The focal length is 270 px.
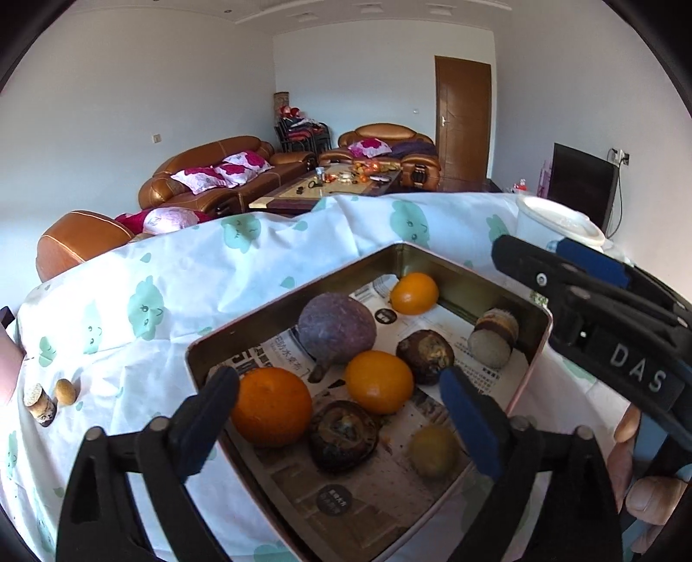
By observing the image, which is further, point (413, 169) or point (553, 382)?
point (413, 169)

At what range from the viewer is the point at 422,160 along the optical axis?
2780 mm

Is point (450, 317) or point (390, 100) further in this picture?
point (390, 100)

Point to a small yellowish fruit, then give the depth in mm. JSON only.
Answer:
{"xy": [433, 449], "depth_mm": 113}

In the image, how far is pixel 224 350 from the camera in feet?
0.53

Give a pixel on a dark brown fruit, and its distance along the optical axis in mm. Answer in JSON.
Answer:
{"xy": [344, 435], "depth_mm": 117}

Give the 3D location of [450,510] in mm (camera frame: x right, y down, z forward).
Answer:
(59, 112, 94)

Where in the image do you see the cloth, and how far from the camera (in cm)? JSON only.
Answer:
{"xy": [173, 276], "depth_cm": 21.9}

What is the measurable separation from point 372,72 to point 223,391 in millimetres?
4509

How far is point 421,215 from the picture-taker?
26.5 cm

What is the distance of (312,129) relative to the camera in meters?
3.32

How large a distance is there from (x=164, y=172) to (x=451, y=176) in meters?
4.00

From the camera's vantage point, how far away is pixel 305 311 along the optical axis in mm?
165

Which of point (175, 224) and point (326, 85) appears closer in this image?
point (175, 224)

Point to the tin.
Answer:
(536, 341)

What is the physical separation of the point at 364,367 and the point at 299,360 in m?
0.06

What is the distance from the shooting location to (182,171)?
1.91m

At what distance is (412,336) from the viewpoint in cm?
16.7

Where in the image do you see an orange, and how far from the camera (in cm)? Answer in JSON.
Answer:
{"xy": [271, 407], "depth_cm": 12.1}

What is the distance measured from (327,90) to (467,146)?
7.808 ft

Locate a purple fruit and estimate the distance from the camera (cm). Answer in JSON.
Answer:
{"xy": [336, 327], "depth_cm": 15.2}

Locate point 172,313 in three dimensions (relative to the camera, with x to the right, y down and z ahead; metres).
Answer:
(-0.158, 0.017, 0.218)

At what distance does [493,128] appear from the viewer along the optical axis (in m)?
3.00
